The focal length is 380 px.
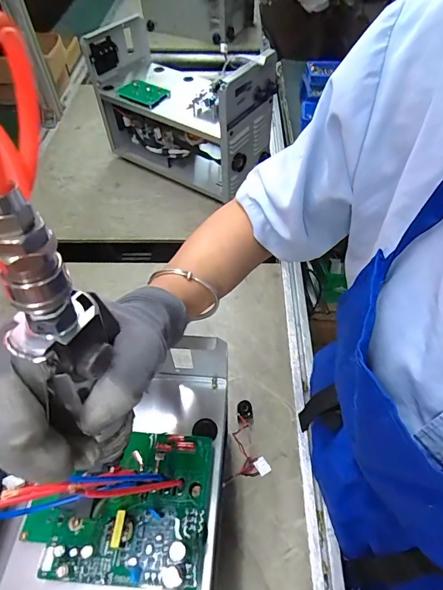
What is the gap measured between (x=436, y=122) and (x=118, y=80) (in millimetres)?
877

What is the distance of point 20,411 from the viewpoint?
0.167 m

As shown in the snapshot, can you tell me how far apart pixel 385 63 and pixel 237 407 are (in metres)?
0.491

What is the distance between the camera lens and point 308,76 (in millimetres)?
1093

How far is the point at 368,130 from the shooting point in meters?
0.242

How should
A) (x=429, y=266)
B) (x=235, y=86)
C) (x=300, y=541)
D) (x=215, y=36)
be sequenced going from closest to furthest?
(x=429, y=266) < (x=300, y=541) < (x=235, y=86) < (x=215, y=36)

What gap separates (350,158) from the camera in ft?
0.847

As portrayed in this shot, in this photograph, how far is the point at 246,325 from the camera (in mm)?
669

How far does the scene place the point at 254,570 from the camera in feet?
1.580

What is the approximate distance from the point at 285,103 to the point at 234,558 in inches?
42.65

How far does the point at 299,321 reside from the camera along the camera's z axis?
68.6cm

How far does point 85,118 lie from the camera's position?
1101 mm

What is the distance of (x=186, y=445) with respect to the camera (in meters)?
0.374

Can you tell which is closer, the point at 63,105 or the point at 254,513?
the point at 254,513

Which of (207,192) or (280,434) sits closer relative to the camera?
(280,434)

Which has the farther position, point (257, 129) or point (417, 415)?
point (257, 129)

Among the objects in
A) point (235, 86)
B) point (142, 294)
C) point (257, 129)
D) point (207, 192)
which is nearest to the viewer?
point (142, 294)

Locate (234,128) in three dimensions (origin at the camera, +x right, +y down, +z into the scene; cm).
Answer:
(2.4, -32.0, 71.3)

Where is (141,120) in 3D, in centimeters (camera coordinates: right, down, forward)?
(-18.4, -40.2, 86.1)

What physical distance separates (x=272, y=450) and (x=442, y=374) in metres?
0.377

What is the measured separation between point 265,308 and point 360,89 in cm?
49.5

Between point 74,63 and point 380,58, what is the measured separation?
134.7 cm

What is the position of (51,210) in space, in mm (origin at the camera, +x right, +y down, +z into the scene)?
(-378, -189, 850)
